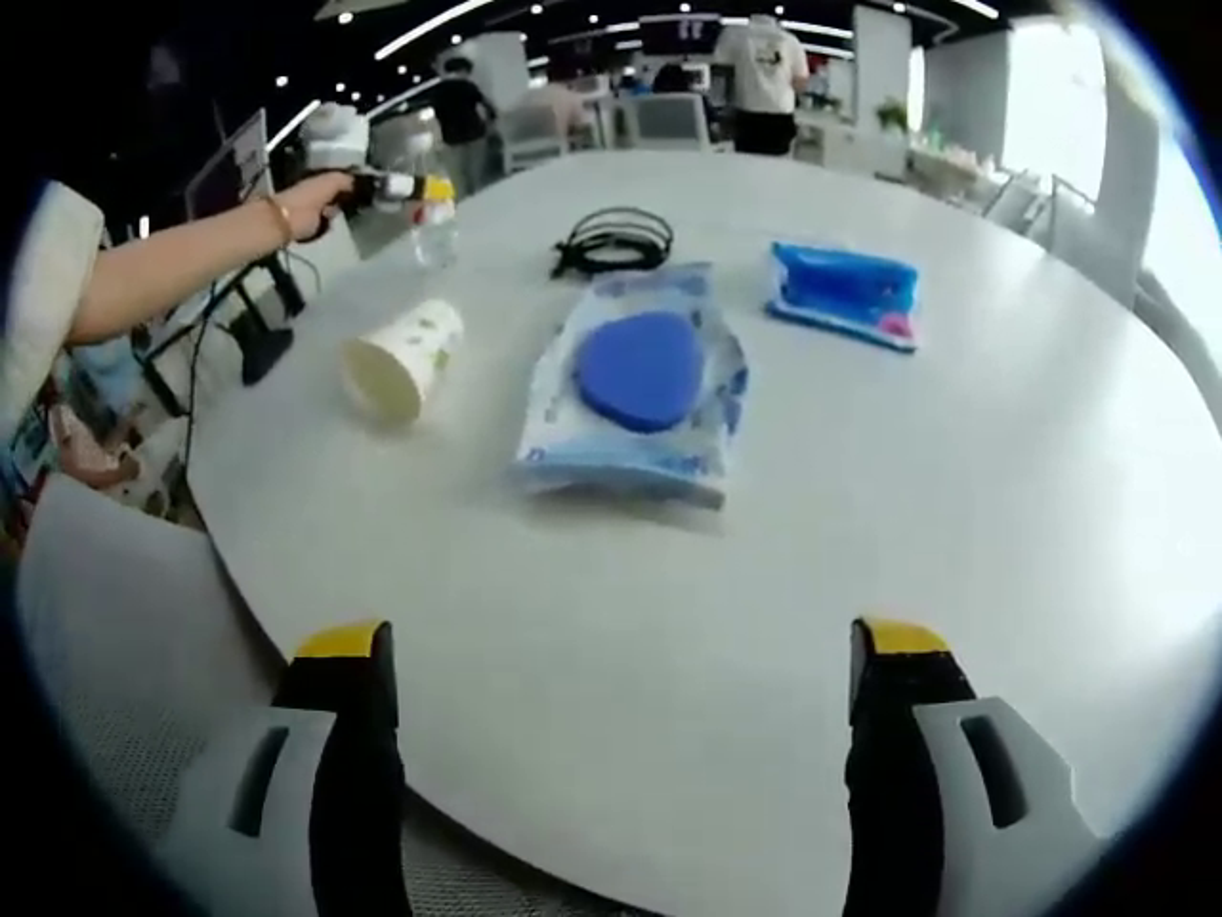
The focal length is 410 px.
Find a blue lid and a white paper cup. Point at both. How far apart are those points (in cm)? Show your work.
Blue lid: pixel (638, 373), depth: about 23.9 cm
White paper cup: pixel (392, 363), depth: about 21.5 cm
Difference in the image plane: about 15.0 cm
Depth difference = 23.9 - 21.5 = 2.4 cm
Distance = sqrt(difference in the image plane^2 + depth difference^2) = sqrt(15.0^2 + 2.4^2) = 15.2 cm
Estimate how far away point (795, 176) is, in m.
0.599
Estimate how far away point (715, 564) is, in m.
0.171
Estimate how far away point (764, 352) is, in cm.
25.8
